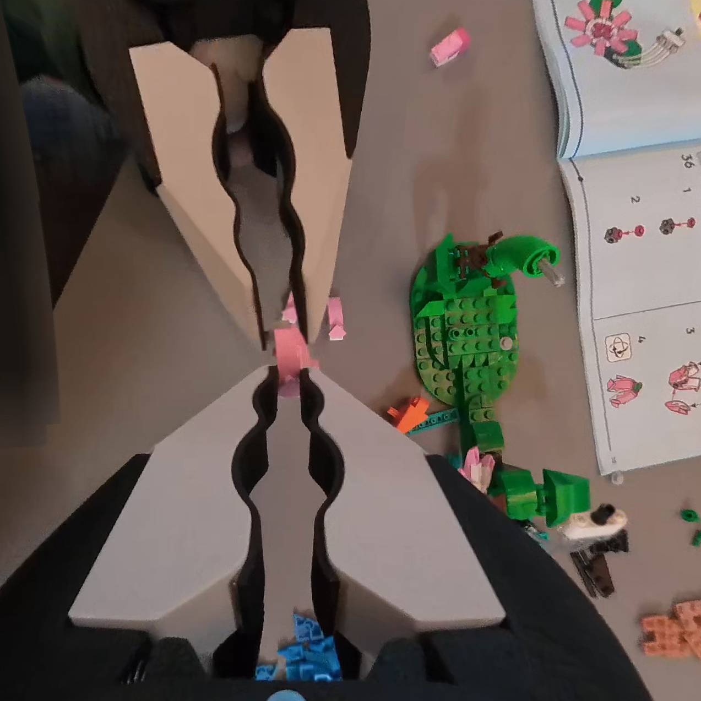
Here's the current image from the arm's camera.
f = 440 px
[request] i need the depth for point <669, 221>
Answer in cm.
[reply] 31.0cm.
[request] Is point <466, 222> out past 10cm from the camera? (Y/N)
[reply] Y.
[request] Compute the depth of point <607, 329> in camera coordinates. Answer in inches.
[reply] 11.9in.
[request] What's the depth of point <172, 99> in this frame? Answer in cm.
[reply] 14.8cm.
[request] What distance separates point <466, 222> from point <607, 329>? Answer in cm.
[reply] 11.0cm.
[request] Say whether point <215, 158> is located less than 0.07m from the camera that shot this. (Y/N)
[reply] N.
